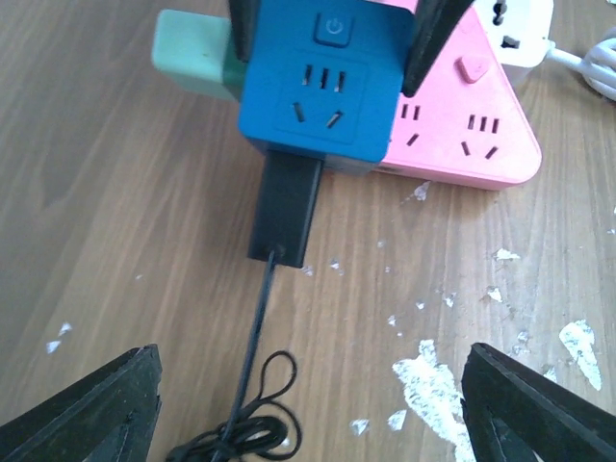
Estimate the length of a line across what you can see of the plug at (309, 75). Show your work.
Real size ≈ 5.7 cm
Opposite edges: (250, 63), (398, 95)
Size in the image = sqrt((398 - 250)^2 + (95 - 63)^2) = 151 px
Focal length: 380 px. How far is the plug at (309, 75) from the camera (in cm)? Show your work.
Distance = focal length * real size / size in the image = 380 * 5.7 / 151 = 14.3 cm
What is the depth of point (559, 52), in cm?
24.3
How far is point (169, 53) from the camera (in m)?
0.158
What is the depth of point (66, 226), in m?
0.214
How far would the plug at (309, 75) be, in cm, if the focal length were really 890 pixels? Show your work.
Distance = focal length * real size / size in the image = 890 * 5.7 / 151 = 33.6 cm
